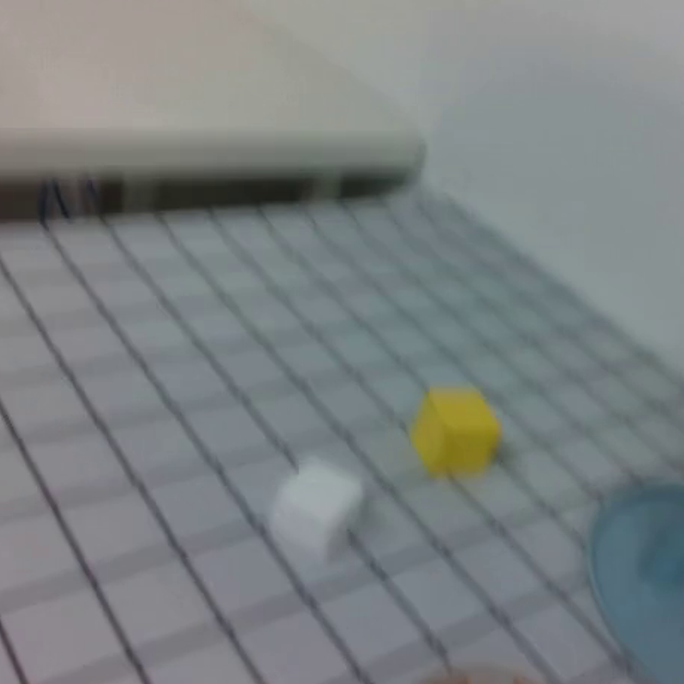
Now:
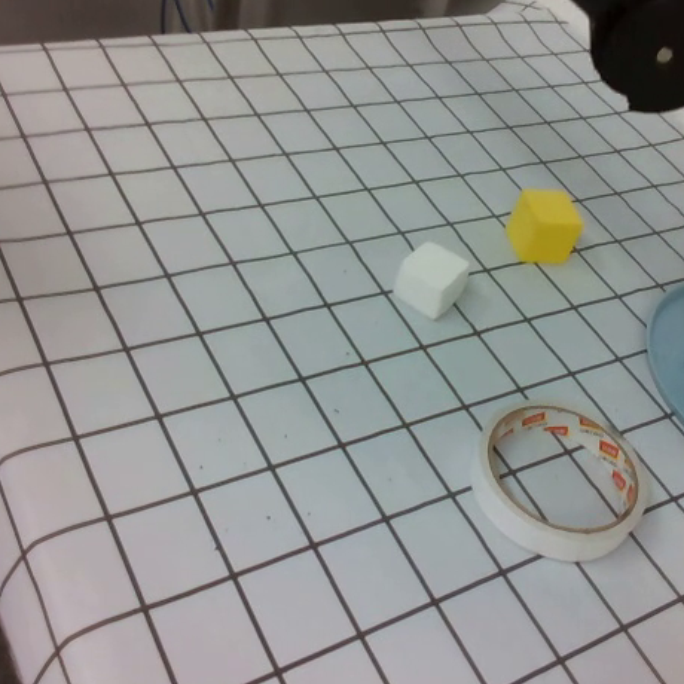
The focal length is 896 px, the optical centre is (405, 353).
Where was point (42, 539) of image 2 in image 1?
out of view
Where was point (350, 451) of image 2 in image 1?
out of view
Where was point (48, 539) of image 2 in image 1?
out of view
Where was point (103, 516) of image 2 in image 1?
out of view
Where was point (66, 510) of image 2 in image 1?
out of view
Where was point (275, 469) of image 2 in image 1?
out of view
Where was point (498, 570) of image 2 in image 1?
out of view
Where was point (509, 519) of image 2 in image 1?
out of view
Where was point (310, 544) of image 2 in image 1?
out of view
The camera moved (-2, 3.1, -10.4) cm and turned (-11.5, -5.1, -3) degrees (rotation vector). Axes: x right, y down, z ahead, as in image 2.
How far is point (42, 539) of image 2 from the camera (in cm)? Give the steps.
In image 1: out of view, so can't triangulate
Estimated depth ≈ 38.6 cm
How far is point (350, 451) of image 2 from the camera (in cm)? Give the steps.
In image 1: out of view, so can't triangulate
Estimated depth ≈ 45.6 cm
